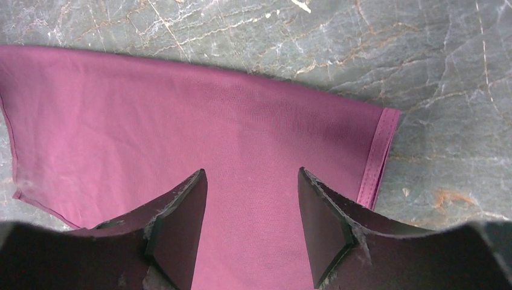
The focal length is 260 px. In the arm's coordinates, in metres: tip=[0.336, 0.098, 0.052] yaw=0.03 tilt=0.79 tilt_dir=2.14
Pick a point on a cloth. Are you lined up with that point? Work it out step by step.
Cloth: pixel (121, 121)
Spot straight below the gripper: (281, 156)
Offset right in the image ≈ -0.173 m
Offset up in the image ≈ 0.016 m
Image right, in the arm's axes = (cos(yaw), sin(yaw)) = (cos(0.03), sin(0.03)) = (1.000, 0.030)
Image up, in the arm's axes = (-sin(yaw), cos(yaw)) = (-0.030, 1.000)
Move = offset right × image right + offset up × image up = -0.173 × (1.000, 0.030) + 0.016 × (-0.030, 1.000) = (-0.173, 0.011) m
New position = tip + move = (0.336, 0.098) + (-0.173, 0.011) = (0.163, 0.109) m
Distance to move = √((-0.173)² + 0.011²) = 0.173 m
Lined up (within 0.02 m)? 0.173 ≥ 0.02, so no
